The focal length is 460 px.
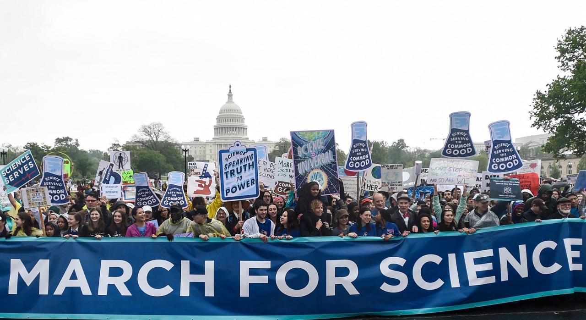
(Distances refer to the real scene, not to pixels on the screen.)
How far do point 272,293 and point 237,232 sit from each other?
157 cm

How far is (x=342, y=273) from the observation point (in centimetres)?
557

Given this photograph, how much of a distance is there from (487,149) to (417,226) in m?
7.53

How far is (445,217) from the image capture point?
6.07 metres

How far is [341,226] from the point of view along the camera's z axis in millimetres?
6375

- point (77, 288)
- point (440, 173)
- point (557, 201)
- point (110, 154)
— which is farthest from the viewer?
point (110, 154)

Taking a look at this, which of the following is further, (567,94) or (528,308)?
(567,94)

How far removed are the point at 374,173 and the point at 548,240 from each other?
790 centimetres

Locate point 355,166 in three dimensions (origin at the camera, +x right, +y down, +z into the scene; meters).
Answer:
(1.26, 0.13, 9.24)

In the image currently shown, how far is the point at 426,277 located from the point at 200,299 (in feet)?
9.05

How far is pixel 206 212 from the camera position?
20.3 feet

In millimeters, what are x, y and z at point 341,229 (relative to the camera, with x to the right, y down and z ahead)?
(670, 959, 6301)

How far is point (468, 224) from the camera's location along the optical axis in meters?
7.26

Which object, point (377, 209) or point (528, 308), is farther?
point (377, 209)

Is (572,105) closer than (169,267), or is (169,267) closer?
(169,267)

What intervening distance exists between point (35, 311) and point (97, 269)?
2.86 feet

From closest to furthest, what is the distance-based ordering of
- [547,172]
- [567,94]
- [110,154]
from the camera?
[110,154], [567,94], [547,172]

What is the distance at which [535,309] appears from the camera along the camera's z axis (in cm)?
578

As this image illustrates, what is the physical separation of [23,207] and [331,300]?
6007mm

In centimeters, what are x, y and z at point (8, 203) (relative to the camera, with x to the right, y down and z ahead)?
(-763, 117, 1230)

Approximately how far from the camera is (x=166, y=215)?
8.45 meters

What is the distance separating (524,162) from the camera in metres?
16.9

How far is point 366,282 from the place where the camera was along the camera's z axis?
18.3ft
